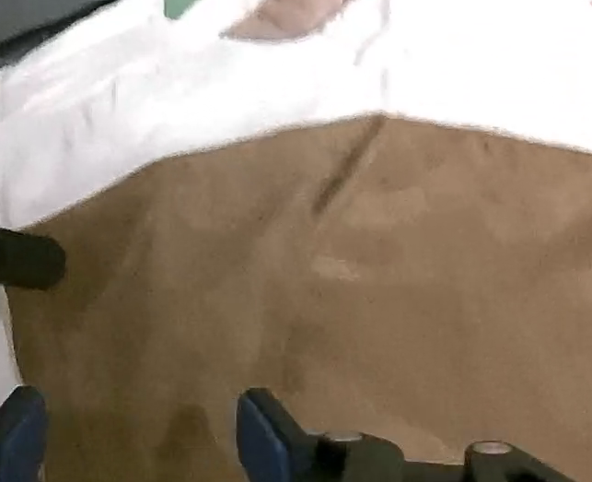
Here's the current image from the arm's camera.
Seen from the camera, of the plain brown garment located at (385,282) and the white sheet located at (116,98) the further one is the white sheet.
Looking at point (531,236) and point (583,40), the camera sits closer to point (531,236).
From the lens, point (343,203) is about 308 mm away.
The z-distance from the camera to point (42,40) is 448 mm.
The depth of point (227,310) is 276 mm.
